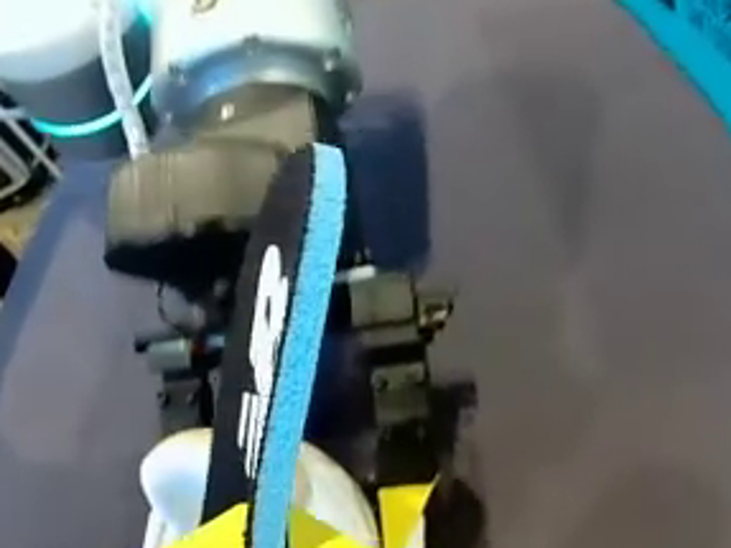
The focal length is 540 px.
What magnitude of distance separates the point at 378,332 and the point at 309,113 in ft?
0.274

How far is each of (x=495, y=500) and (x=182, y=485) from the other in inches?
5.44

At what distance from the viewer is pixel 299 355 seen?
0.297ft

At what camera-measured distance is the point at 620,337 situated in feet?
0.790

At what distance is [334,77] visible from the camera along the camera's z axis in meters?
0.217

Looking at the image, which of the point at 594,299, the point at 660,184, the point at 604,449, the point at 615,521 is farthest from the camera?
the point at 660,184

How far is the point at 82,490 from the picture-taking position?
0.931ft

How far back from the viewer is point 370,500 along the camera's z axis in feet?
0.717

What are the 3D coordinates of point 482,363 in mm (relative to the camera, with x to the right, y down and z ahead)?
(59, 43, 258)

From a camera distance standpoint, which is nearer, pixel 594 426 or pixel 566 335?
pixel 594 426

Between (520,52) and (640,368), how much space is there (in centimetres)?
28.2

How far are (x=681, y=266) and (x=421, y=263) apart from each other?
0.149m

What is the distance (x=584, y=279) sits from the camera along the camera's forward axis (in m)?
0.266

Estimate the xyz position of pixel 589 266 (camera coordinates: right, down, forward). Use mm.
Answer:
(120, -5, 270)

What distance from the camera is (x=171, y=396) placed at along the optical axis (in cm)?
21.5

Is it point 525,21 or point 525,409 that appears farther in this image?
point 525,21

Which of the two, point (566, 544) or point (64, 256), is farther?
point (64, 256)

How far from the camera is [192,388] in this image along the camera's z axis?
214 millimetres

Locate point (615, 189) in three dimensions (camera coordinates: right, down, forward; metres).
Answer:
(0.150, -0.051, 0.292)

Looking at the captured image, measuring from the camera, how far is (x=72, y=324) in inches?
15.25

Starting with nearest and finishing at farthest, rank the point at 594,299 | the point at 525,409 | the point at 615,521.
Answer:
the point at 615,521
the point at 525,409
the point at 594,299

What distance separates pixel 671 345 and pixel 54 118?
0.359m

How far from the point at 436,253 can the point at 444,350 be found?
2.51 inches
